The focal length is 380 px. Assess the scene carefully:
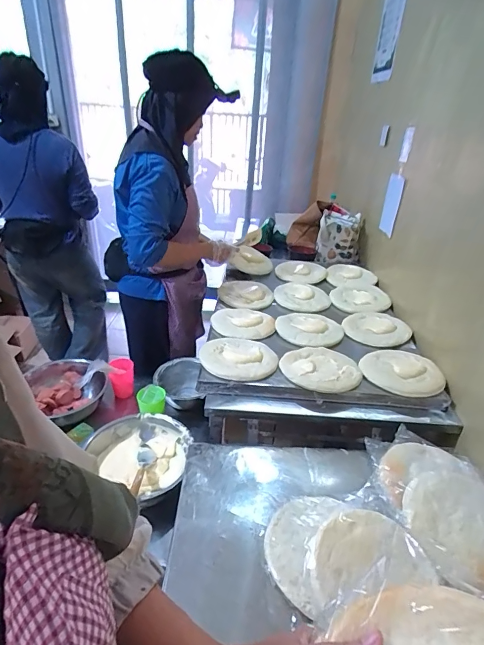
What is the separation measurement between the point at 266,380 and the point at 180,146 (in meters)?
0.781

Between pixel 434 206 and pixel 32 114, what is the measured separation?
1.518 metres

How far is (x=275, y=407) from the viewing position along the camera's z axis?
0.910 m

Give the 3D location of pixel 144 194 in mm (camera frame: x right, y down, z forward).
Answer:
(-281, -368, 1095)

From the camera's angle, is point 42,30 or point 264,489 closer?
point 264,489

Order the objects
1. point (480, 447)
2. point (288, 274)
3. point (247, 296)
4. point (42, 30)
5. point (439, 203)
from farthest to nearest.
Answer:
point (42, 30) > point (288, 274) > point (247, 296) > point (439, 203) > point (480, 447)

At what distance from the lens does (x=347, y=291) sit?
4.720 feet

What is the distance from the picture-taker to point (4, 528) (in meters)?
0.184

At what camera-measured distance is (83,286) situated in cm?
197.7

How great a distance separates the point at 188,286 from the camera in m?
1.328

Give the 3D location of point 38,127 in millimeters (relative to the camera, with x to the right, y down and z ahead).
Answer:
(-803, -771, 1505)

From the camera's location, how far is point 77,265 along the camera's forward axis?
6.333 ft

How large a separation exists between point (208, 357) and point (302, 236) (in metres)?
1.252

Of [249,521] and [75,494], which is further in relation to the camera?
[249,521]

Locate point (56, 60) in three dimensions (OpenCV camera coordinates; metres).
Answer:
(-1.111, -1.570, 2.278)

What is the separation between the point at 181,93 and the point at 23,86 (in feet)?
2.686

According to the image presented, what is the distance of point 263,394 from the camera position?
0.917 metres

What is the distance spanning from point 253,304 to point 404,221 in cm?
58.8

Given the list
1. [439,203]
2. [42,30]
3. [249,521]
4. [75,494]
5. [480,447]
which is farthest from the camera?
[42,30]

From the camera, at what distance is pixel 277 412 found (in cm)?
91.0

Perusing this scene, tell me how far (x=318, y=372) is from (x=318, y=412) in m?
0.098

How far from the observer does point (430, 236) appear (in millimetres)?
1191

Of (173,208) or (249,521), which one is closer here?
(249,521)
